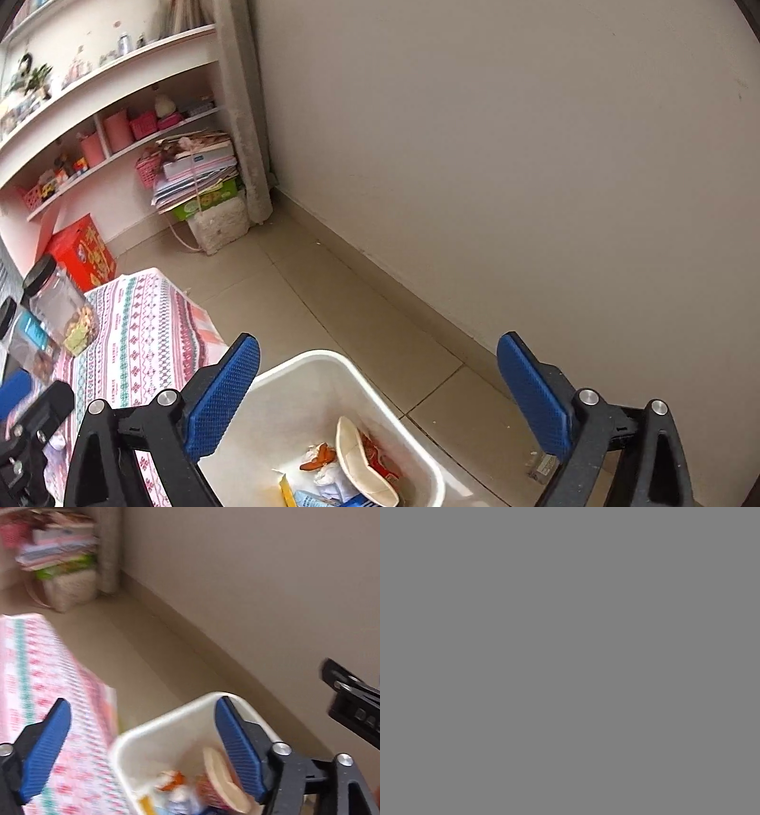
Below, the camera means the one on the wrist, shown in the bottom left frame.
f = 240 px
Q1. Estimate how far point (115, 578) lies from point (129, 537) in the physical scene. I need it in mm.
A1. 192 mm

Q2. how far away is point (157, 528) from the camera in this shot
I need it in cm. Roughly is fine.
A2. 74 cm

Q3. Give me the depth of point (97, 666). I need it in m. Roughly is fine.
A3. 0.71 m

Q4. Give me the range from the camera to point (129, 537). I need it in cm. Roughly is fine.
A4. 88 cm

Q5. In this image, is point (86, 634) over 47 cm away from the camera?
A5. Yep

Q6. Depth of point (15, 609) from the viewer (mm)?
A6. 836 mm

